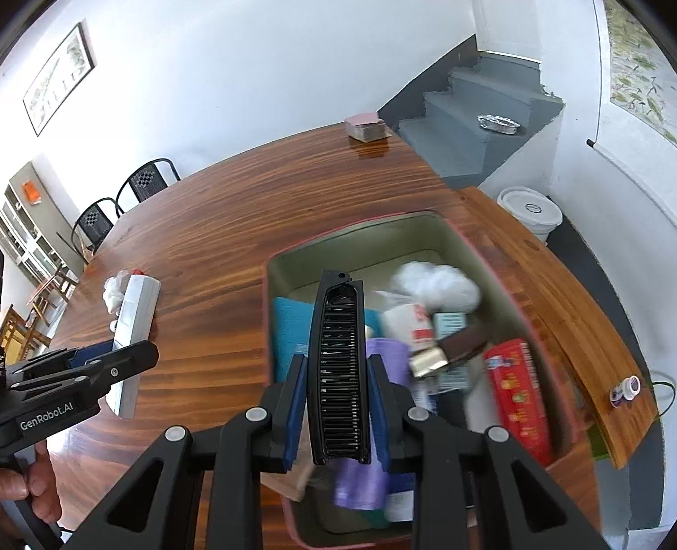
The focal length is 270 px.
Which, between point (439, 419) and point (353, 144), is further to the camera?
point (353, 144)

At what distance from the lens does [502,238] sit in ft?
2.263

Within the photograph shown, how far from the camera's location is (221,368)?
24.7cm

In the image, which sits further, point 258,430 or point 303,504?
point 303,504

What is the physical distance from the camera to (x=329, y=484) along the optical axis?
0.149 m

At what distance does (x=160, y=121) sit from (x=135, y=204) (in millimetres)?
752

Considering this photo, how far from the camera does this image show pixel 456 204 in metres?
0.341

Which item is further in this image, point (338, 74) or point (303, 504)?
point (338, 74)

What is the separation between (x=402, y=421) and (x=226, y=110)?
82.66 inches

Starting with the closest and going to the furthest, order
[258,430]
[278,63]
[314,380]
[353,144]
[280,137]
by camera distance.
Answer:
[258,430], [314,380], [353,144], [278,63], [280,137]

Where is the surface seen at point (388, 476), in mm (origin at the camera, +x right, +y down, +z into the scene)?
(29, 112, 121)

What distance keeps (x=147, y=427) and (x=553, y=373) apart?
0.374 metres

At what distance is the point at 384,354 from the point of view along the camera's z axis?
161 millimetres

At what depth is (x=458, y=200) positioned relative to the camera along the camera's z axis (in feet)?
1.141

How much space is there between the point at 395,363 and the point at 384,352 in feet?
0.033

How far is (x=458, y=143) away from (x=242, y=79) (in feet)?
4.714

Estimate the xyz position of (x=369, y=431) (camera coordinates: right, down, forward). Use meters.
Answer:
(0.013, 0.064, 0.098)

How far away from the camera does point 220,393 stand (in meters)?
0.227

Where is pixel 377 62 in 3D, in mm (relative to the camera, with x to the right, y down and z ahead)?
(259, -1419, 1387)

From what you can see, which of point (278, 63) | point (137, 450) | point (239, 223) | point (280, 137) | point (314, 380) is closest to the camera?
point (314, 380)

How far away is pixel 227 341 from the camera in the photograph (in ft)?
0.879

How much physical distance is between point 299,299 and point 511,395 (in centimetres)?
21.6

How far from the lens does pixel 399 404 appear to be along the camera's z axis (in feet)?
0.272
